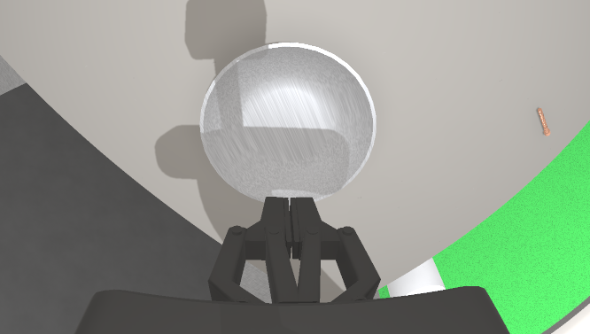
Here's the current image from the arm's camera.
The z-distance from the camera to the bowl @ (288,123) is 26 cm.
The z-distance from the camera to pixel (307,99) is 25 cm.
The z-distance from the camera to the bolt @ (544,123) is 26 cm.
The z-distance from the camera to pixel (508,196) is 32 cm.
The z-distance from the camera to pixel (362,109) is 24 cm.
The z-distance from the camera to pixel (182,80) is 24 cm.
